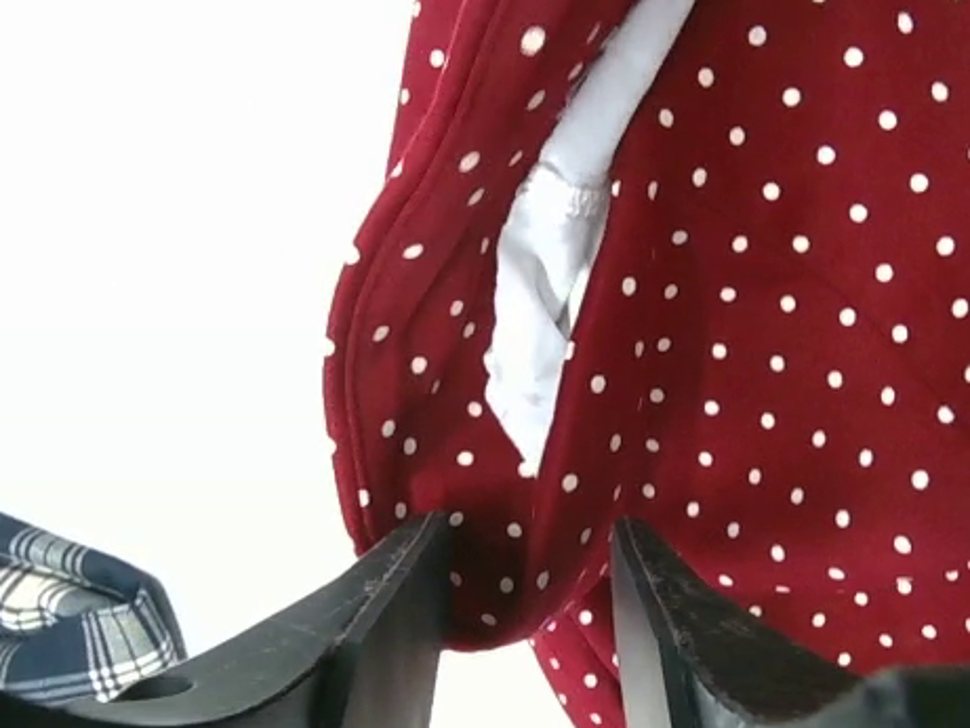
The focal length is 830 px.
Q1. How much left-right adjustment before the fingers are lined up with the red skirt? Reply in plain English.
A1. From here, 6.9 cm right.

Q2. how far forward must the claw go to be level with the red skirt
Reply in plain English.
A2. That'd be 2.5 cm.

